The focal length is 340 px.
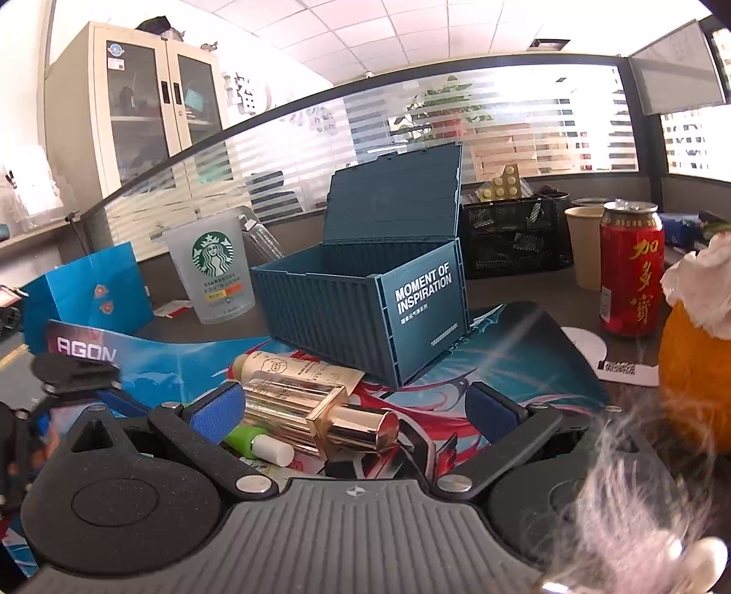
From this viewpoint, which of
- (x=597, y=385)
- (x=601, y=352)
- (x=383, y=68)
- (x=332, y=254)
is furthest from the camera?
(x=383, y=68)

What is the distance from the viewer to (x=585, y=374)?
0.689 feet

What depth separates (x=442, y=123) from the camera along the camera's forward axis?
50.4 cm

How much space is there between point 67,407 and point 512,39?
5.117 meters

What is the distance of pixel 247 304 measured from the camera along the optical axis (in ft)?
1.906

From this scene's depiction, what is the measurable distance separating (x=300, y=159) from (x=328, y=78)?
4.208m

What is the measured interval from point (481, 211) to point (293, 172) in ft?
1.166

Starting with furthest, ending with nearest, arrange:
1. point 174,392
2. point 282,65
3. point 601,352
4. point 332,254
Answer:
point 282,65 > point 332,254 > point 174,392 > point 601,352

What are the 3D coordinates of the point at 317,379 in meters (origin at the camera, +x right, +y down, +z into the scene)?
(-0.028, 0.062, 0.272)

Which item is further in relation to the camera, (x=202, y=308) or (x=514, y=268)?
(x=202, y=308)

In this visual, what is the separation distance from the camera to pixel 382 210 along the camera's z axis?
370mm

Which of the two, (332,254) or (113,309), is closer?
(332,254)

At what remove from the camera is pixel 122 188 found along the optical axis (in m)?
0.754

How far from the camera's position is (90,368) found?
228 millimetres

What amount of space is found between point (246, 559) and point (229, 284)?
544mm

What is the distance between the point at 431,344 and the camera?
0.937 feet

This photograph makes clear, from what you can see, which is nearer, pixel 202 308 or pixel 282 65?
pixel 202 308

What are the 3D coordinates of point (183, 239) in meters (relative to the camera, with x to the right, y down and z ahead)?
(-0.269, -0.102, 0.492)

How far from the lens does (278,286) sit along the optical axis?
1.154 ft

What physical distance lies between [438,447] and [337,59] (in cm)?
441.8

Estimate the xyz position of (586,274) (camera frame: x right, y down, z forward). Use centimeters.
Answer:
(28.5, -3.5, 34.2)

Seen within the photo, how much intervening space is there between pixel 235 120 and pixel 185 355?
7.354 ft

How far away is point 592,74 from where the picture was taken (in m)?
0.378
